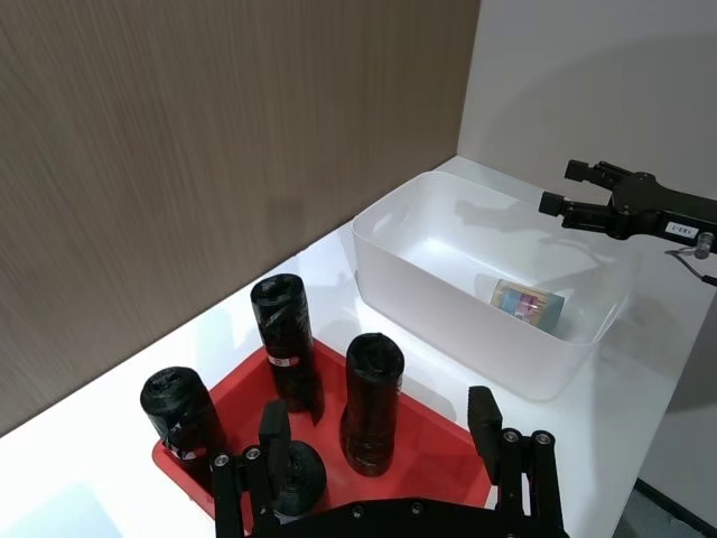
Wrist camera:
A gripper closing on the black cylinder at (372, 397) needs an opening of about 3.9 centimetres.
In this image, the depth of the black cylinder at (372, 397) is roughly 32.4 centimetres.
